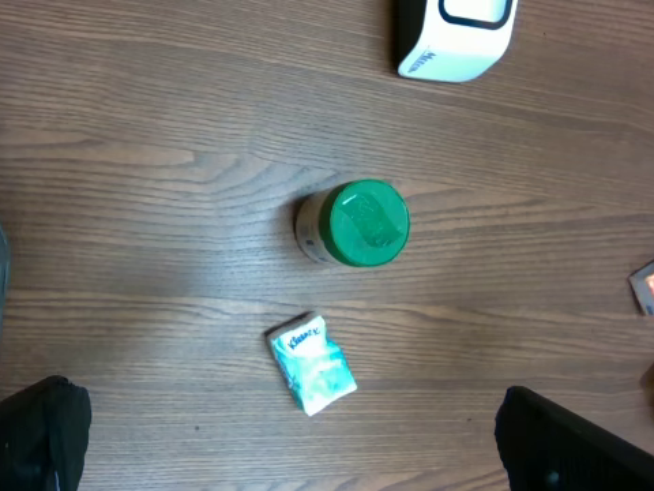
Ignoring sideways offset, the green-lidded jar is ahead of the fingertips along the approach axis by 22.7 centimetres.
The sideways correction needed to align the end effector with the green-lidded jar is 4.9 centimetres right.
